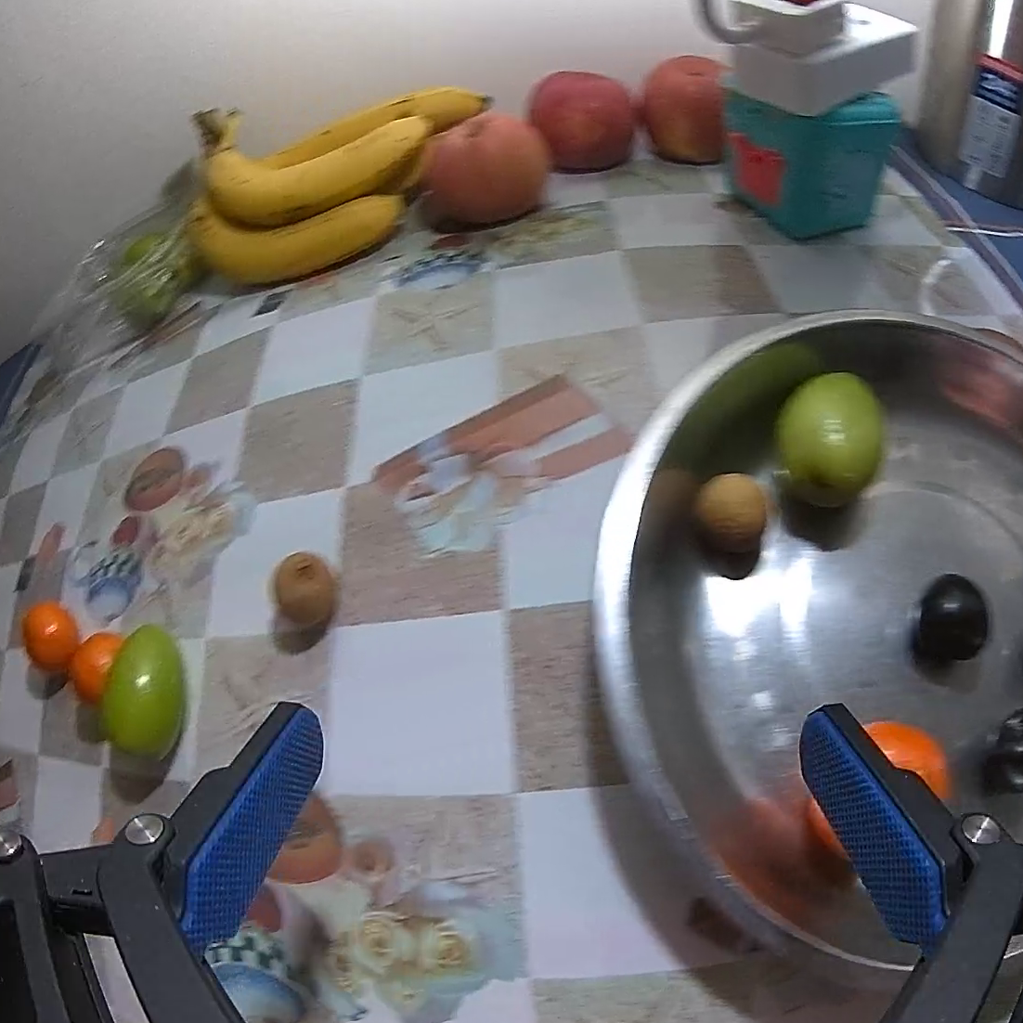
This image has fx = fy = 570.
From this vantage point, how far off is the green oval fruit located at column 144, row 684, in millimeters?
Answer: Maybe 167mm.
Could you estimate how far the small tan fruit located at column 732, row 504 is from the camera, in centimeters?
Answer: Around 17.0cm.
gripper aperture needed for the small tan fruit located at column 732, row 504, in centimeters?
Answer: 2.3cm or so.
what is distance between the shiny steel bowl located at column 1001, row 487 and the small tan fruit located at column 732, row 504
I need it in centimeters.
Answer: Straight line: 12.4cm.
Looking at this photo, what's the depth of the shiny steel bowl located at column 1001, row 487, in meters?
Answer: It's roughly 0.176m from the lens.
